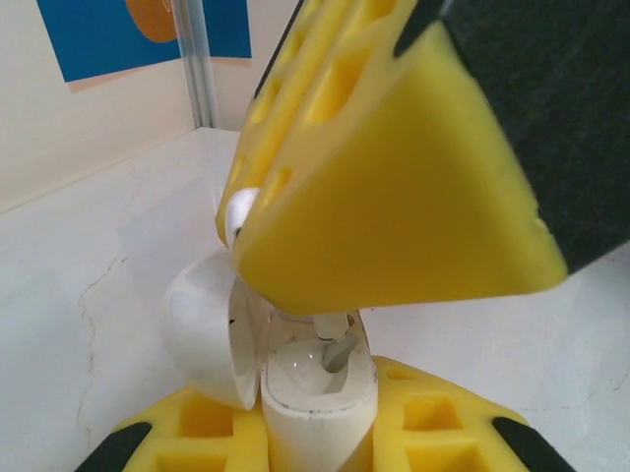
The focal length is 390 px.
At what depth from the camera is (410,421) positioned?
0.069 m

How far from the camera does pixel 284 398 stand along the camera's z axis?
2.41 inches

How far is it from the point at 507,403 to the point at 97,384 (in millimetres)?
280

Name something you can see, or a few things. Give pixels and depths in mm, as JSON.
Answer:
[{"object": "white charging case", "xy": [313, 398], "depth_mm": 61}]

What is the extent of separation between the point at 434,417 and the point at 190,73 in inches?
32.68

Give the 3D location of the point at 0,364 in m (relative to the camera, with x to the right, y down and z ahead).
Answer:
(-0.236, 0.098, 0.286)

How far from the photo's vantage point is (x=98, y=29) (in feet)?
1.934

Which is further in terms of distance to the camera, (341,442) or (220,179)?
(220,179)

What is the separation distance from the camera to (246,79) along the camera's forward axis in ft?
2.490

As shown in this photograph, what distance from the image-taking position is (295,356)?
0.227 ft

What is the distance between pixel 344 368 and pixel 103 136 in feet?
2.271

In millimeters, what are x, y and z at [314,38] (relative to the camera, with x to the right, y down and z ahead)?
(0, -33, 64)

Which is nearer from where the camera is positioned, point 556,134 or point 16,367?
point 556,134

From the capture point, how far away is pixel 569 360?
28.0cm

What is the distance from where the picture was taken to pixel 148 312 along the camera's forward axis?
13.03 inches

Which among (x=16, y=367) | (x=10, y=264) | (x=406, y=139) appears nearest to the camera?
(x=406, y=139)

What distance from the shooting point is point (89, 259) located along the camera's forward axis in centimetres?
39.9

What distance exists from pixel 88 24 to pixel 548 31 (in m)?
0.712
